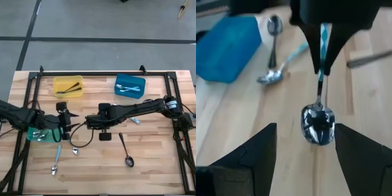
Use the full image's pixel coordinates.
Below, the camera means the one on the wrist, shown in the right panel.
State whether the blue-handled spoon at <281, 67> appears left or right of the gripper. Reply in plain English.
My answer: left.

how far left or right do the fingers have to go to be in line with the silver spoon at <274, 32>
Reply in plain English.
My estimate is 56 millimeters to the left.

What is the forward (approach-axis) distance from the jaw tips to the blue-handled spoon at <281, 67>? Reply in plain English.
It's 297 millimeters.

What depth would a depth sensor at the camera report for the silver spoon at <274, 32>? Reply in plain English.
Somewhere near 484 millimeters.

